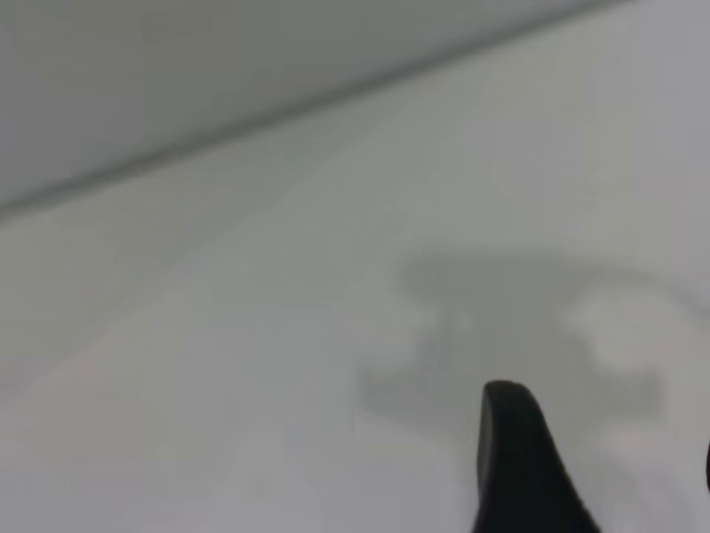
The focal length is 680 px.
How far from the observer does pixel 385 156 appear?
41.2 cm

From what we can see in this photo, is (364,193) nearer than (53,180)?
Yes

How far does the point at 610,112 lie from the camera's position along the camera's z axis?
0.39m

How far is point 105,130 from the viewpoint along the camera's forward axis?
1.384 feet

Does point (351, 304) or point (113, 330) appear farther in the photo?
point (113, 330)

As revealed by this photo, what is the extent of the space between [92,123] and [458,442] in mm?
286

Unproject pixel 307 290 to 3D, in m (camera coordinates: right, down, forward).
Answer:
(-0.033, 0.010, 0.412)

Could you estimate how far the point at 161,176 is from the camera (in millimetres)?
441

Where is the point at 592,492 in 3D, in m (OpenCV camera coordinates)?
(0.122, 0.116, 0.364)

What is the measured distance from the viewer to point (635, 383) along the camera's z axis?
0.36 m

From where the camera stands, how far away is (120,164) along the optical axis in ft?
1.47

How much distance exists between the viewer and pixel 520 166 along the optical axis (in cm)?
39.3

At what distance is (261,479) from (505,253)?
0.640 ft

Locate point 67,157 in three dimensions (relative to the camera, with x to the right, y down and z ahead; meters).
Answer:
(-0.188, -0.075, 0.437)

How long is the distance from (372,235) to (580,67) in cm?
15.3

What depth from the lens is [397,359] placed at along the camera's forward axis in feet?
1.30

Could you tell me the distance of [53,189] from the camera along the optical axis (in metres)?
0.46

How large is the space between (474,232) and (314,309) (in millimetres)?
106

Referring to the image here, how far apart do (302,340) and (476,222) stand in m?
0.12

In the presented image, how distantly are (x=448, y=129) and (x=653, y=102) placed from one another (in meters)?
0.11

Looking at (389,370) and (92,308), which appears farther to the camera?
(92,308)
